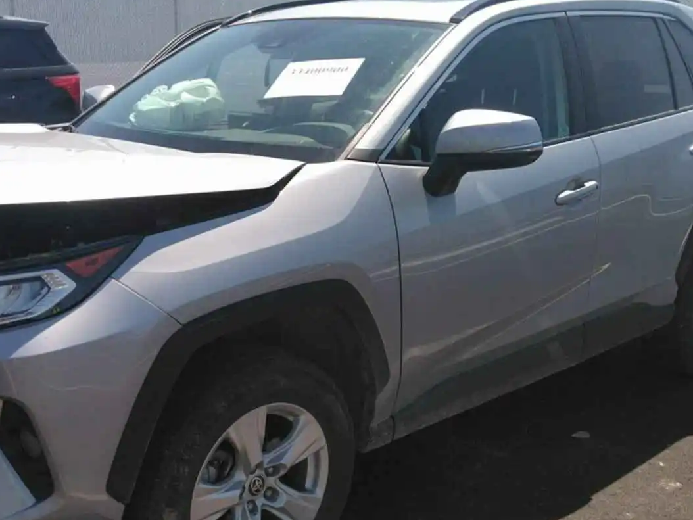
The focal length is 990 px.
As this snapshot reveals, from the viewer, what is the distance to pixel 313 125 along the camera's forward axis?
335 cm

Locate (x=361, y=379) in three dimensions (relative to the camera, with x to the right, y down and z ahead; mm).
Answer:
(46, 382, 3159)

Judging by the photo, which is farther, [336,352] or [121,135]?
[121,135]

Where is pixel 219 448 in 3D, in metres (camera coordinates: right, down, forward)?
(-0.36, 0.54, 2.79)

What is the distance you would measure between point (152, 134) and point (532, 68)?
1490 mm

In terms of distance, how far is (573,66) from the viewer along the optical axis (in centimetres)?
409

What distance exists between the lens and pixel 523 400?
15.6ft

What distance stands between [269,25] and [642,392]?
249cm

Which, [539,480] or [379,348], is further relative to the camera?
[539,480]

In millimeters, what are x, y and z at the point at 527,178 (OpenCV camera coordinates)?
(651, -293, 3658)

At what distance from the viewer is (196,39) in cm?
449

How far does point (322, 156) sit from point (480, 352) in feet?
3.06

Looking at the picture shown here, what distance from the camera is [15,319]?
2.34 m

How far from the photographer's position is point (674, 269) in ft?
15.0

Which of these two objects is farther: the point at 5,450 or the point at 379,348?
the point at 379,348

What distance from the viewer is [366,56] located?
358 centimetres

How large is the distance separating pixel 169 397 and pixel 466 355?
123 cm

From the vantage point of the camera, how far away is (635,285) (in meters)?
4.32

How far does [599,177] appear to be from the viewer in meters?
3.98

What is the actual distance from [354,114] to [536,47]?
1003 millimetres

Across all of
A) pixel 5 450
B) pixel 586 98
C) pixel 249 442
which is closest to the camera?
pixel 5 450

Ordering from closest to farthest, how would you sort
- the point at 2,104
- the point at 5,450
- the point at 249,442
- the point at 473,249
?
the point at 5,450 → the point at 249,442 → the point at 473,249 → the point at 2,104

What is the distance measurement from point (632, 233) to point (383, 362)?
1544 millimetres
